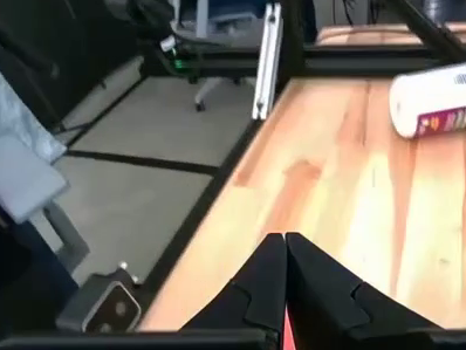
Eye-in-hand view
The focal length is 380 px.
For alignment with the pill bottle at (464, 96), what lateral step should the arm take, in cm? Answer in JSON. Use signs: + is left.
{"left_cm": -19.7}

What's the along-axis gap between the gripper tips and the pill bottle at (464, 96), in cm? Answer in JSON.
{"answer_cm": 28.8}

